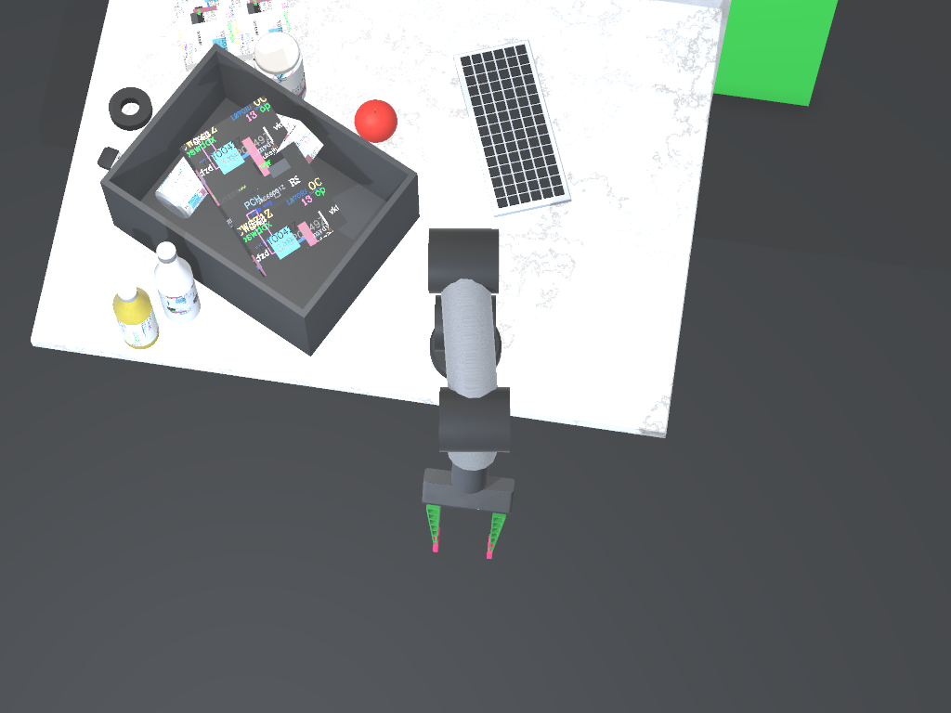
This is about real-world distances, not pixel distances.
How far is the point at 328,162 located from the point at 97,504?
1066mm

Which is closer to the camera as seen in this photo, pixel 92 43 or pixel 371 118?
pixel 371 118

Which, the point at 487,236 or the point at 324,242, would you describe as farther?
the point at 324,242

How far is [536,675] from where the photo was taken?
4802 mm

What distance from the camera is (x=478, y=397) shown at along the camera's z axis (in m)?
3.391

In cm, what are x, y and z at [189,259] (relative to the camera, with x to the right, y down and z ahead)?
(-45.4, -15.4, 404.7)

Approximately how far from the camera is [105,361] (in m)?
5.025

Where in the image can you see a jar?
[280,61]

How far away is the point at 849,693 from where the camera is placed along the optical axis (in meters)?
4.790

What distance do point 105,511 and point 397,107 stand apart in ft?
3.760

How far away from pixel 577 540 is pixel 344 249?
3.308 feet

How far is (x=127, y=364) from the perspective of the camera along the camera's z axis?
5023 millimetres

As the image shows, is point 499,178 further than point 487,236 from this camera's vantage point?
Yes

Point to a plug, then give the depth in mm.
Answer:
(109, 158), 4190 mm

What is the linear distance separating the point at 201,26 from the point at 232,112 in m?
0.161

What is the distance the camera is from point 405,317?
4103 mm

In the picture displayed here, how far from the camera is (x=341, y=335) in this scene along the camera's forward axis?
409.2cm

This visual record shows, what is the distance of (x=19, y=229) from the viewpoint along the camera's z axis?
5.125 metres

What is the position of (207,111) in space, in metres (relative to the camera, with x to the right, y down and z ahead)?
(-0.443, -0.404, 4.204)
